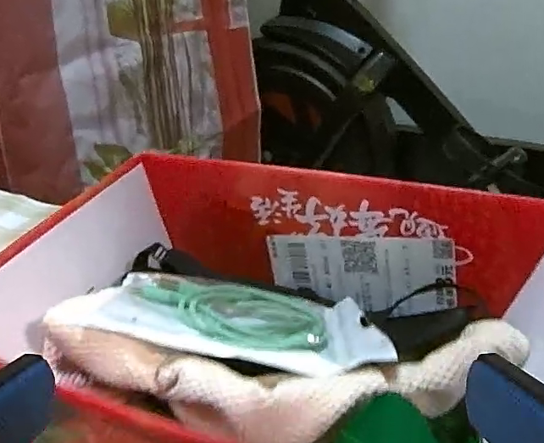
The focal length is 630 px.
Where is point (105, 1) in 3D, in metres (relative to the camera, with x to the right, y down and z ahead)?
(-0.236, -0.312, 0.842)

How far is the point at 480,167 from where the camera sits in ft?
2.823

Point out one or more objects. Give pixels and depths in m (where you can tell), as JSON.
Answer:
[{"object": "bagged cable", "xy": [242, 316]}, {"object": "exercise bike", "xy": [426, 92], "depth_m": 1.071}, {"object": "knitted cloth", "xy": [314, 392], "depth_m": 0.286}]

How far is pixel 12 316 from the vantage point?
1.120ft

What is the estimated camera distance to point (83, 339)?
30.4 centimetres

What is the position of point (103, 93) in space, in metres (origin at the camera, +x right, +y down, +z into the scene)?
(-0.244, -0.185, 0.887)

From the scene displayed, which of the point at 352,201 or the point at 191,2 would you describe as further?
the point at 191,2

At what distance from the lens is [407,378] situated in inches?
11.45

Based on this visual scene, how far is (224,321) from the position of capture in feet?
1.092

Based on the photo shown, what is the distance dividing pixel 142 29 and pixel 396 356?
2.441ft

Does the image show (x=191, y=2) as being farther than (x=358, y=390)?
Yes

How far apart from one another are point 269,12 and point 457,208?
0.924 meters

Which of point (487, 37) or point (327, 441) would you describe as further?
point (487, 37)

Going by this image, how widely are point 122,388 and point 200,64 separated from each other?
0.786 meters

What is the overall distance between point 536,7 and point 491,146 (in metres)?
0.423

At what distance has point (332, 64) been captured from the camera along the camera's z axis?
3.701 ft

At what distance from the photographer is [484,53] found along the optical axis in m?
1.237

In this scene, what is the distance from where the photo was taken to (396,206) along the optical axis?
39.3 cm
